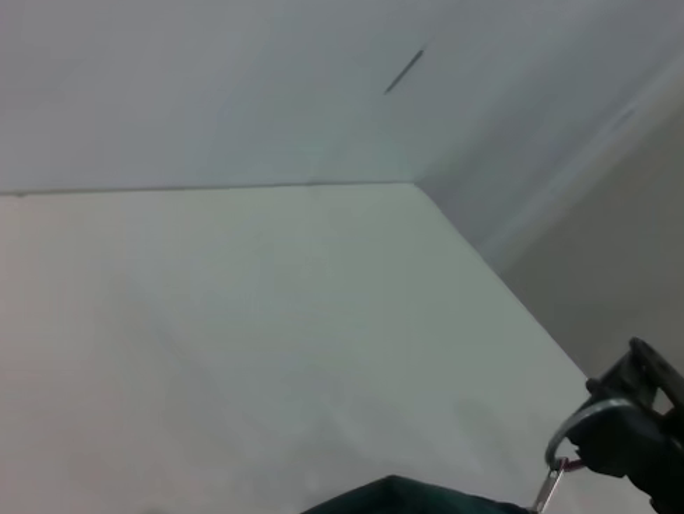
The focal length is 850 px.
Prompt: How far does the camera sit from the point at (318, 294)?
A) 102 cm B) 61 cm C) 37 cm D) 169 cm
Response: B)

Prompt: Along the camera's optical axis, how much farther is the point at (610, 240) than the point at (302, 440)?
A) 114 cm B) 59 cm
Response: A)

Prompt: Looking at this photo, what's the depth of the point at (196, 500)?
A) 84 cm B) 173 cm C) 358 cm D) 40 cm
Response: D)

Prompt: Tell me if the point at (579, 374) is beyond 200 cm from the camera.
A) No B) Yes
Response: A)

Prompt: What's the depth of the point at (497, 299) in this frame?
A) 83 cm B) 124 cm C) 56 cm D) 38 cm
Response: A)

